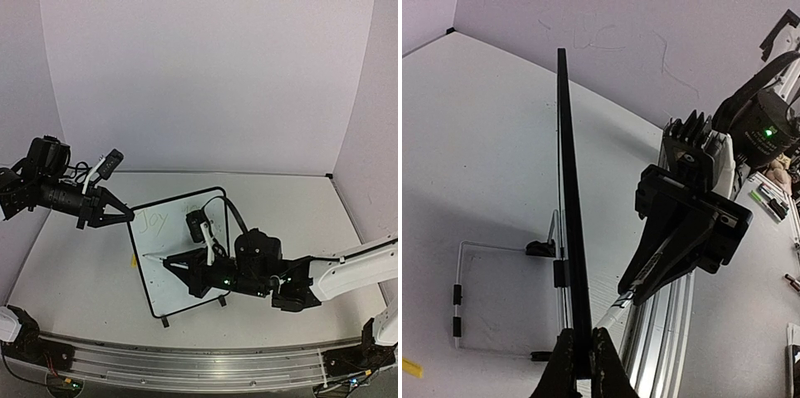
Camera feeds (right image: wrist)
Seen from the camera, the small yellow cap at [405, 365] lies at a depth of 24.8 cm.
To aim the arm at the small yellow cap at [405, 365], jog it 22.0 cm left and 20.7 cm down.
